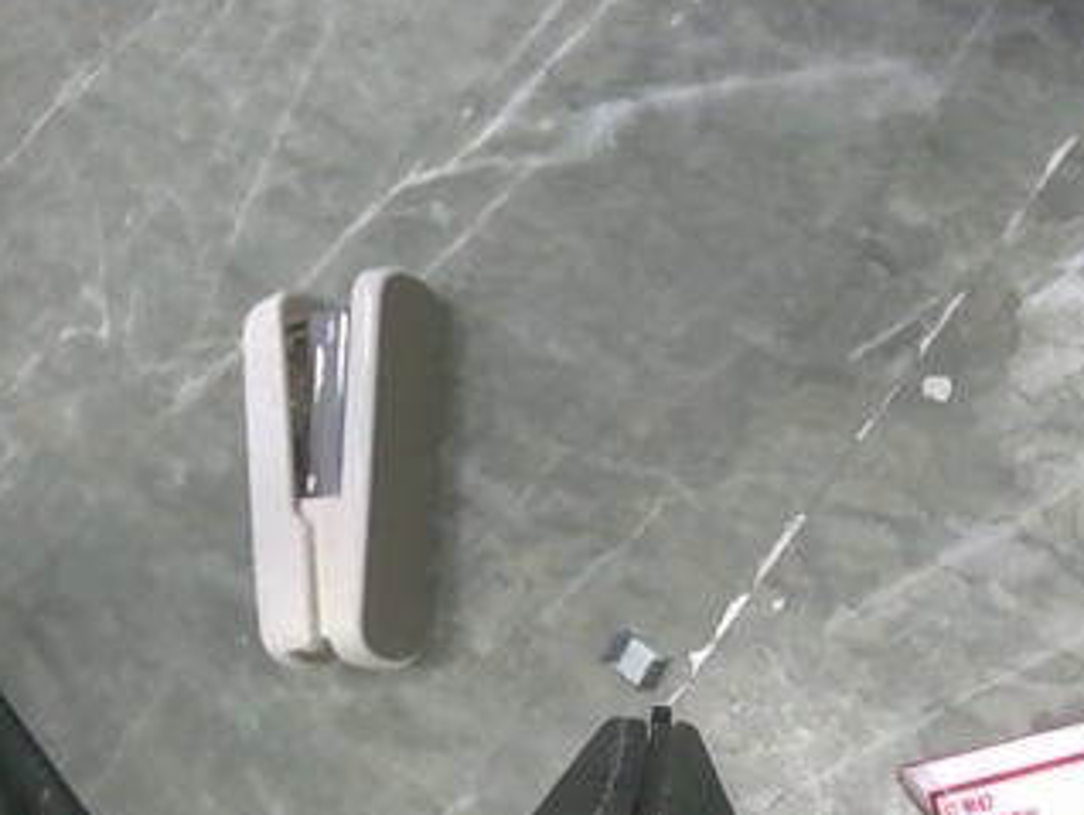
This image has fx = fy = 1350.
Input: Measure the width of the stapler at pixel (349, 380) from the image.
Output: Approx. 5.1 centimeters
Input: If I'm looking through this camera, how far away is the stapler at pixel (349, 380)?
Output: Approx. 34.7 centimeters
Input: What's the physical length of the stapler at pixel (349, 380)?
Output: Approx. 9.5 centimeters
